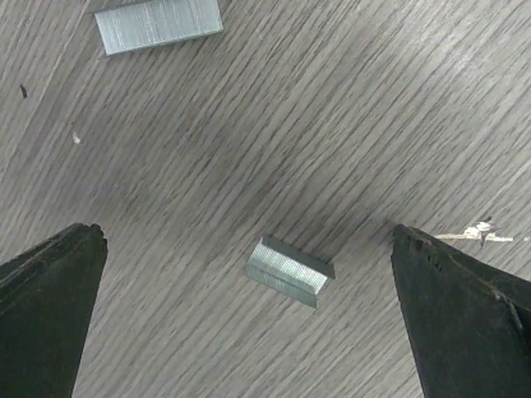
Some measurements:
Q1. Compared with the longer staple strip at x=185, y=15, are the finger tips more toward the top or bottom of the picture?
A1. bottom

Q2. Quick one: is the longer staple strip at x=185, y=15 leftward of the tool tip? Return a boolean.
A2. true

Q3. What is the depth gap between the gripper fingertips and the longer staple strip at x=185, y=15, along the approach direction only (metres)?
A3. 0.038

